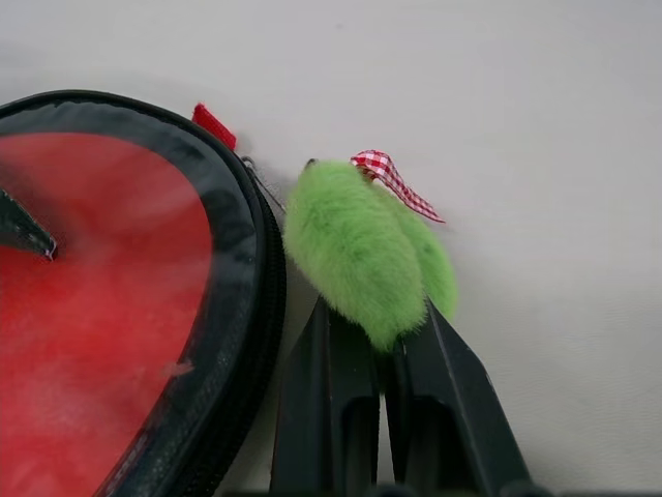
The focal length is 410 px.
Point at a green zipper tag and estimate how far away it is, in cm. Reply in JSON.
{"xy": [357, 250], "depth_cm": 6.8}
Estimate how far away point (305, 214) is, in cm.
7.2
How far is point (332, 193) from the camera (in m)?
0.07
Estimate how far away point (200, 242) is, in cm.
11.7
